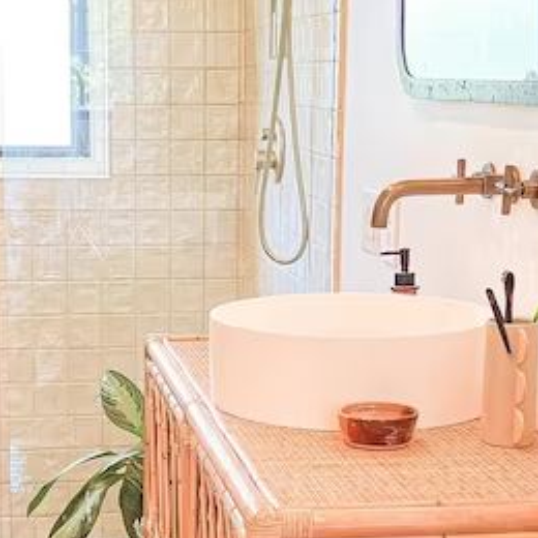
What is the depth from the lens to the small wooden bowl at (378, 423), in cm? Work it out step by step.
Opposite edges: (338, 424), (417, 424)
Real size parallel to the image plane ≈ 10.0 cm
Size in pixels = 417 - 338 = 79 px
Focal length ≈ 1420 px
Distance from the camera = focal length · real size / size in pixels = 1420 · 10.0 / 79 = 179.7 cm
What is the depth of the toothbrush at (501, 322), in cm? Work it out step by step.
Opposite edges: (489, 287), (511, 357)
Real size parallel to the image plane ≈ 9.4 cm
Size in pixels = √((511 - 489)² + (357 - 287)²) = 73 px
Distance from the camera = focal length · real size / size in pixels = 1420 · 9.4 / 73 = 182.8 cm
